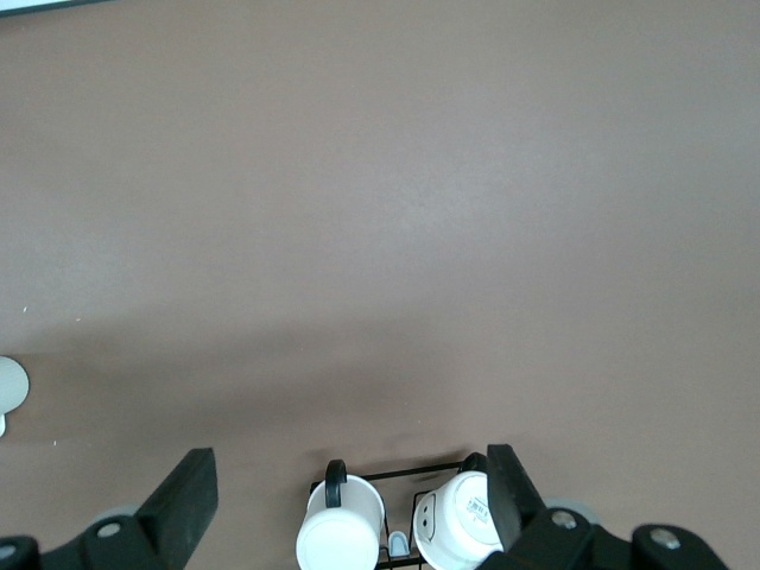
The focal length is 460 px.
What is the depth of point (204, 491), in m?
0.140
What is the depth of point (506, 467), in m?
0.130
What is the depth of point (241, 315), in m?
0.600
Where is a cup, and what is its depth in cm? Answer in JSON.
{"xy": [339, 534], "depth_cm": 46.7}
